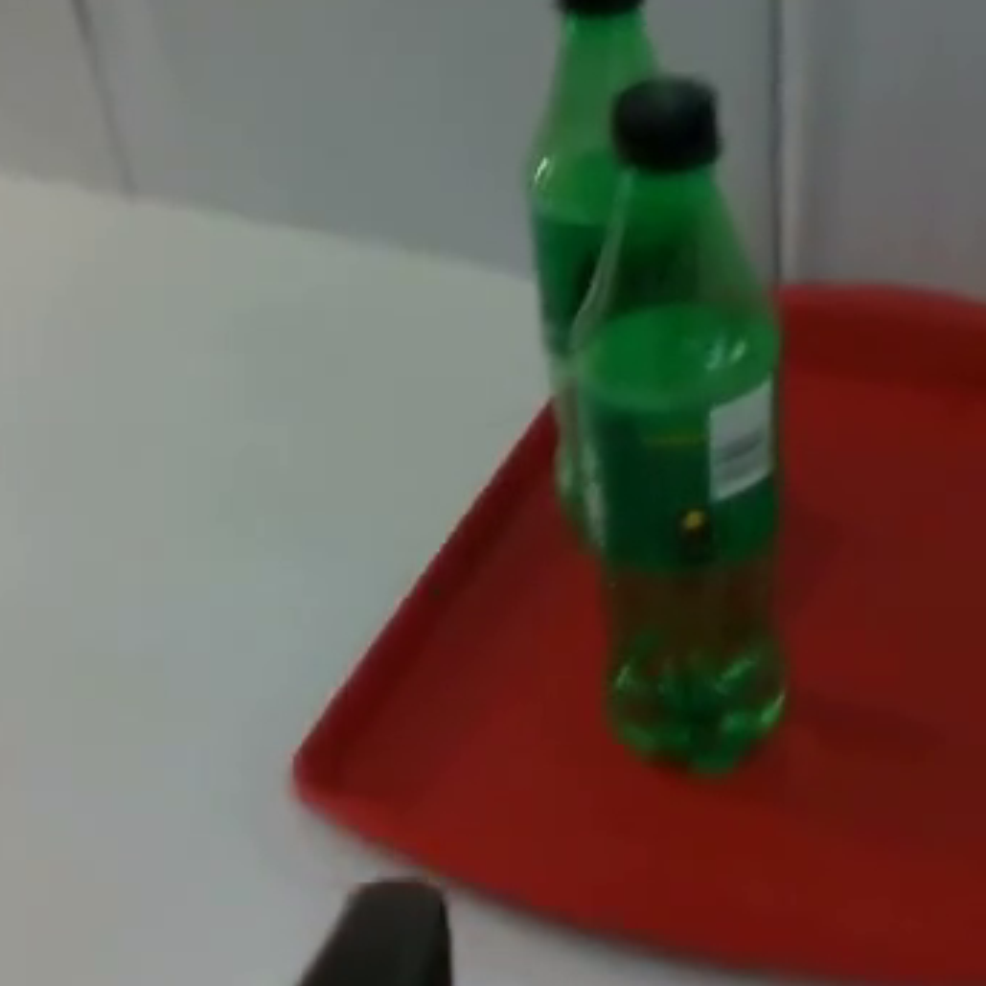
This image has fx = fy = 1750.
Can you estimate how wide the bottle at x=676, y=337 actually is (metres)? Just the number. 0.059
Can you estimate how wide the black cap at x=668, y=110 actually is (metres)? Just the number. 0.029
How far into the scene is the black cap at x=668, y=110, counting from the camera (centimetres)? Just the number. 47.8
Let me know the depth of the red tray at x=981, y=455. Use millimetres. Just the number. 728
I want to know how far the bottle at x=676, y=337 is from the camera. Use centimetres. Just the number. 50.4
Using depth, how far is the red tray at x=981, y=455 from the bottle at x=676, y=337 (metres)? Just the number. 0.268
